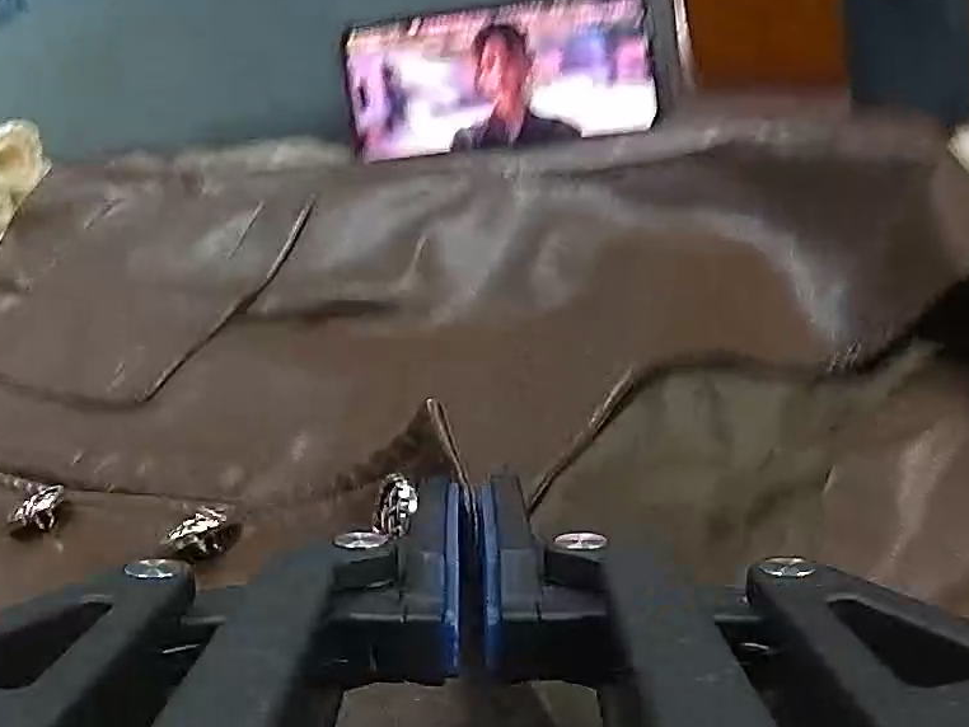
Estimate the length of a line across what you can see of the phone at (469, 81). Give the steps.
Real size ≈ 16.3 cm
Opposite edges: (348, 99), (651, 56)
Size in the image = √((651 − 348)² + (99 − 56)²) = 306 px
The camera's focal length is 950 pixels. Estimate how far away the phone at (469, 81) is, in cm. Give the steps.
Distance from the camera = focal length × real size ÷ size in the image = 950 × 16.3 ÷ 306 = 50.6 cm
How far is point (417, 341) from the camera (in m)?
0.309
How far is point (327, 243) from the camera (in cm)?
37.9
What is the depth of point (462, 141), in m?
0.502
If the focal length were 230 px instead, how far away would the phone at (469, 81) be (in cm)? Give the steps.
Distance from the camera = focal length × real size ÷ size in the image = 230 × 16.3 ÷ 306 = 12.3 cm
